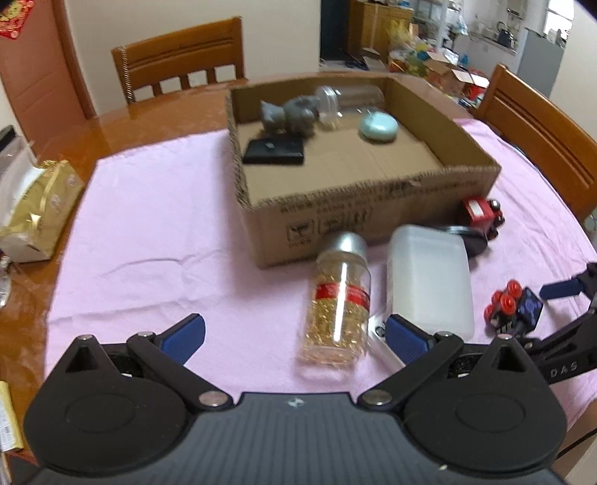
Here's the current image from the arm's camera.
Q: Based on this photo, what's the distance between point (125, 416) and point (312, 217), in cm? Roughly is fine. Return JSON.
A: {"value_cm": 17}
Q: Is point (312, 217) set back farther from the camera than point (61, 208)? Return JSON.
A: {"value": false}
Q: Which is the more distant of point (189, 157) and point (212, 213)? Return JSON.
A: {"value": "point (189, 157)"}
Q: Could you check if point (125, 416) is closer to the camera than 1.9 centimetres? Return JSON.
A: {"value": false}
